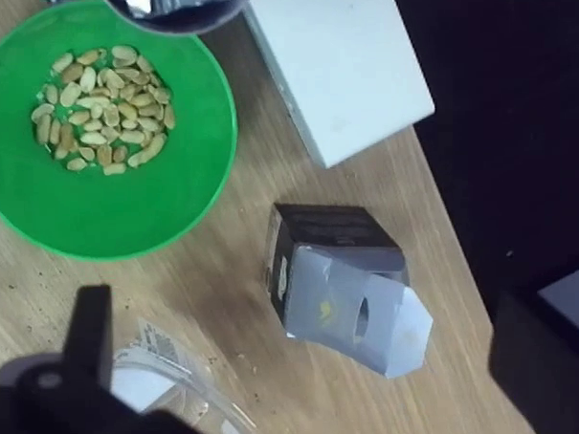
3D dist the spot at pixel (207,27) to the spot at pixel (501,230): 127.4 cm
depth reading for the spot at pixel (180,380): 54.2 cm
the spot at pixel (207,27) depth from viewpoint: 26.3 cm
